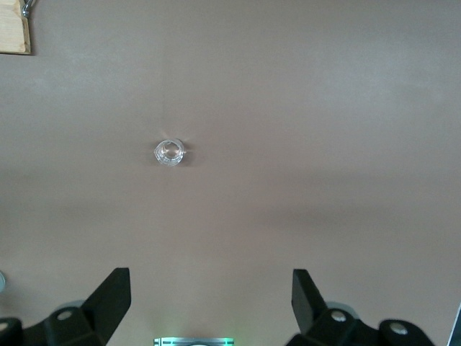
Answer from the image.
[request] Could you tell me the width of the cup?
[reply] 6.0 cm
